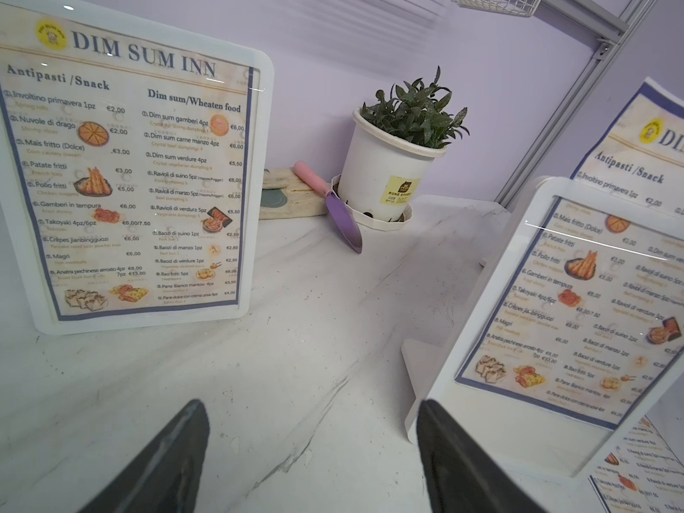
### Compare the depth of the spot at pixel x=484, y=57 and the spot at pixel x=236, y=495; which is closer to the camera?
the spot at pixel x=236, y=495

### How much more depth does the spot at pixel x=284, y=354 have than the spot at pixel x=92, y=119?
0.111m

### Camera distance of the spot at pixel x=236, y=97?
0.197m

